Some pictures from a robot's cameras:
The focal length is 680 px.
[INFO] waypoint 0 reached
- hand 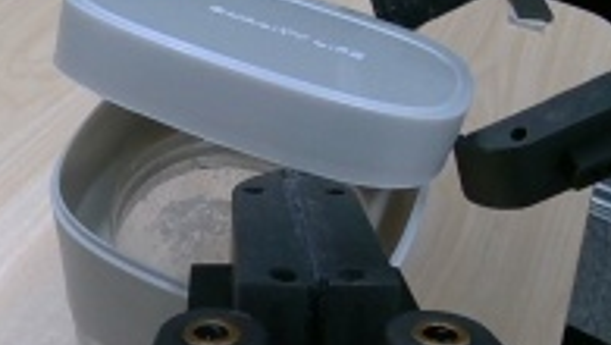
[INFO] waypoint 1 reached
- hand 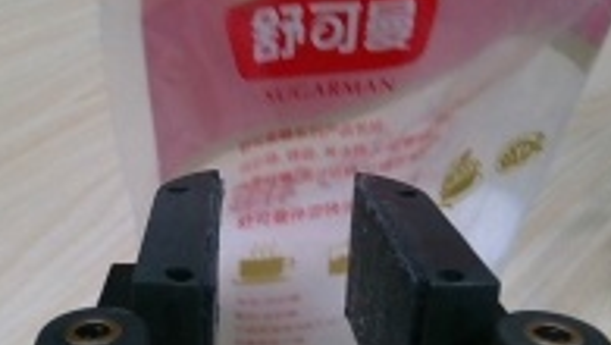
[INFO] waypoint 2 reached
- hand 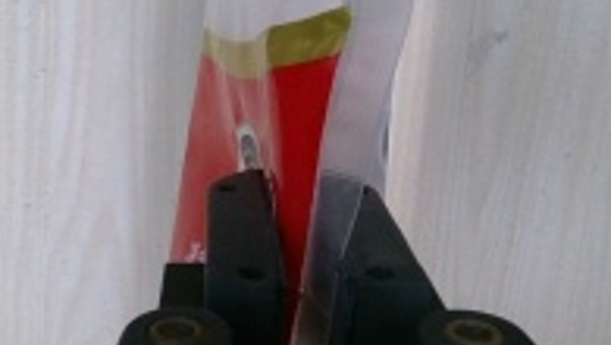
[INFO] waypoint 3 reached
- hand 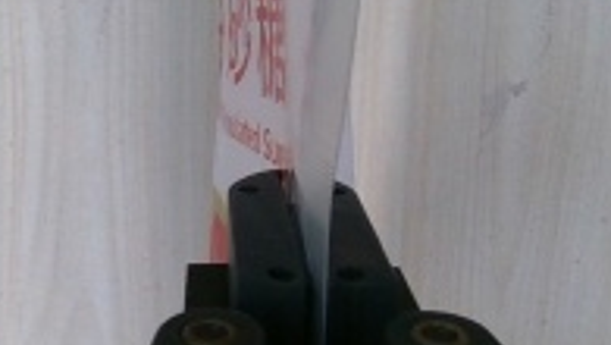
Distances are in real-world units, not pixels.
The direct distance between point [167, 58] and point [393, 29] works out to 0.090 m.
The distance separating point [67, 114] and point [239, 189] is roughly 0.192 m.
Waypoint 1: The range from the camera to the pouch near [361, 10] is 0.122 m.
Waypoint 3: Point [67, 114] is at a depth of 0.282 m.
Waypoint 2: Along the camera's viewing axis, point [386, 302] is 0.082 m out.
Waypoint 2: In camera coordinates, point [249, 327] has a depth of 0.083 m.
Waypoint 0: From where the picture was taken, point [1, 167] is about 0.268 m away.
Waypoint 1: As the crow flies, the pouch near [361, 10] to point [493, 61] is 0.039 m.
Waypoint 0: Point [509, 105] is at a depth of 0.348 m.
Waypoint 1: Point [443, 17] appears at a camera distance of 0.130 m.
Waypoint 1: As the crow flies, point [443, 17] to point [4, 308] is 0.215 m.
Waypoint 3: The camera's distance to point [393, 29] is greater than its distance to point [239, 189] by 0.158 m.
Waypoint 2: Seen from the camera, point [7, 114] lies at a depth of 0.319 m.
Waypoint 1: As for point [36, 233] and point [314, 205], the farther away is point [36, 233].
